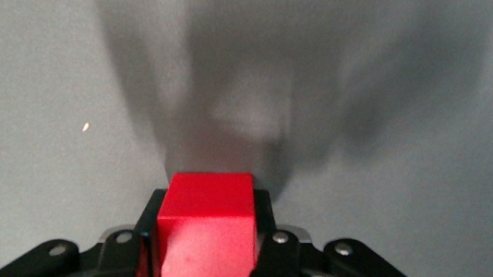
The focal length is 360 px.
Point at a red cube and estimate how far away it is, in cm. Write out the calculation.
Position in the image: (207, 214)
Endpoints: (159, 235), (256, 235)
Size in pixels = 256 - 159 = 97 px
Real size ≈ 3.4 cm
Distance from the camera = focal length · real size / size in pixels = 360 · 3.4 / 97 = 12.6 cm
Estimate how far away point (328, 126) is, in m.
0.142
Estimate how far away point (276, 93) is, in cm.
13.7
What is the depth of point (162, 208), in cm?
13.1
